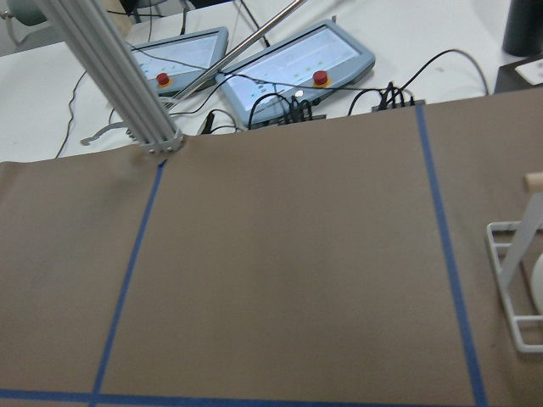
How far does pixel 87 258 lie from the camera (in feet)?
1.866

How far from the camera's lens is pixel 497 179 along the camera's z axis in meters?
0.447

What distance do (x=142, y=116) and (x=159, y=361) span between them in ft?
1.163

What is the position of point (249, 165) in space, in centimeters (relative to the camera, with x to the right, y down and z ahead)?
(-3.5, -5.4, 57.7)

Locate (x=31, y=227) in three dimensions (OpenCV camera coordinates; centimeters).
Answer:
(-39.7, 4.2, 64.6)

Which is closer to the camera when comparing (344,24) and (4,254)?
(4,254)

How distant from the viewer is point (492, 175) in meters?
0.452

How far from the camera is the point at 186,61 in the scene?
933 millimetres

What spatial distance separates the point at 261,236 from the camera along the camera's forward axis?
50.0 centimetres

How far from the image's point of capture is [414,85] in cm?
70.6

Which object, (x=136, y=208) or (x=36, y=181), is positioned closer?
(x=136, y=208)

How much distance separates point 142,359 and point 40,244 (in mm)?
294

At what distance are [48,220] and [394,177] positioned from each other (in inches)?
21.45

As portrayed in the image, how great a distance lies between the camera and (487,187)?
445 millimetres

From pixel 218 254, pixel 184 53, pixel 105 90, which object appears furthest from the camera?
pixel 184 53

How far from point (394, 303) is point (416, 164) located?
18.3 cm

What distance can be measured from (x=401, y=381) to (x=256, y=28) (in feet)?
2.889

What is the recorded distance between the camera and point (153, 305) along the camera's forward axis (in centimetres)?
48.9

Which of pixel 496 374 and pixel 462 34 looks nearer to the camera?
pixel 496 374

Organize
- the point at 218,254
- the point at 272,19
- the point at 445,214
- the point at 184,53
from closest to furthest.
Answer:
the point at 445,214 < the point at 218,254 < the point at 272,19 < the point at 184,53

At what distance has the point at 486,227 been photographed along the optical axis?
0.419 metres

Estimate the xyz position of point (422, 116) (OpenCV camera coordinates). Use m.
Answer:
(0.203, -0.116, 0.531)

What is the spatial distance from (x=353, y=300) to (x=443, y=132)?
252 mm
